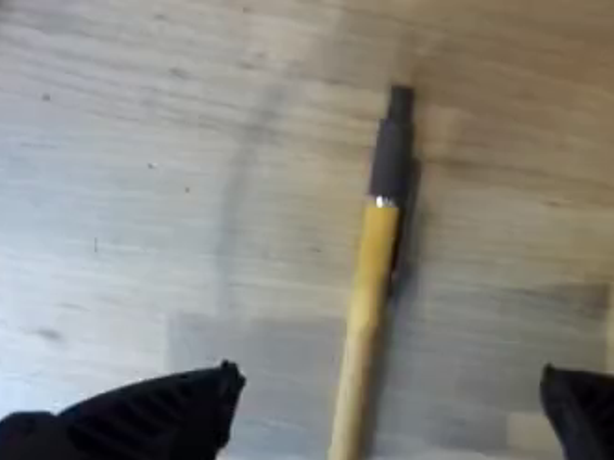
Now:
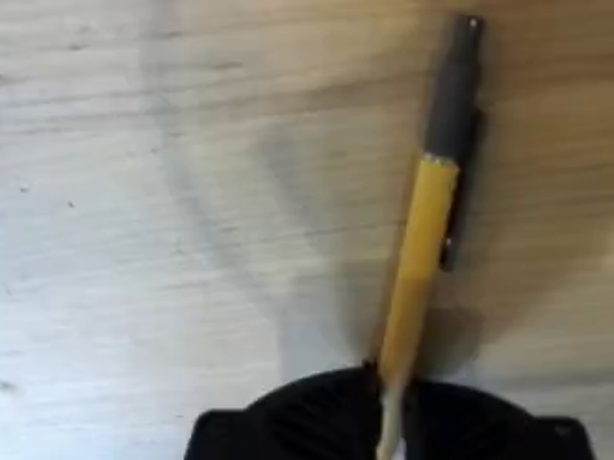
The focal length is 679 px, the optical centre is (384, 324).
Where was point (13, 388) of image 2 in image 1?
[60, 340]
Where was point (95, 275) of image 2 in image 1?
[182, 256]
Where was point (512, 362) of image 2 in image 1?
[517, 431]
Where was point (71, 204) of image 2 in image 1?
[187, 190]
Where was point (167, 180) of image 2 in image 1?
[279, 194]
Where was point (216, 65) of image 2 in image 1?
[357, 115]
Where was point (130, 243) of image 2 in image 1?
[225, 238]
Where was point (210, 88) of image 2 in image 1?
[345, 130]
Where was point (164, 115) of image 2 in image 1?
[298, 141]
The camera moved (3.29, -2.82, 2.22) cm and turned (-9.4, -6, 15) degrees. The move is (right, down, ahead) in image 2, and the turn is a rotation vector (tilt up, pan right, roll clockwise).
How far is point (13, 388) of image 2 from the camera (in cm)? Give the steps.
Match in image 1: (60, 340)
Lens distortion: small
Without the rotation = (60, 340) rotated by (9.4, 6, -15) degrees = (143, 302)
Parallax in x = 143 - 13 = 130 px
Pixels from centre = 143 - 384 = -241 px
Depth = (focal length * move right - pixels from centre * move ahead) / parallax = (679 * 3.29 - (-241) * 2.22) / 130 = (2233.91 - (-535.02)) / 130 = 2768.93 / 130 = 21.3 cm
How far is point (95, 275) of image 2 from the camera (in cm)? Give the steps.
Match in image 1: (182, 256)
Lens distortion: small
Without the rotation = (182, 256) rotated by (9.4, 6, -15) degrees = (228, 191)
Parallax in x = 228 - 95 = 133 px
Pixels from centre = 228 - 384 = -156 px
Depth = (focal length * move right - pixels from centre * move ahead) / parallax = (679 * 3.29 - (-156) * 2.22) / 133 = (2233.91 - (-346.32)) / 133 = 2580.23 / 133 = 19.4 cm
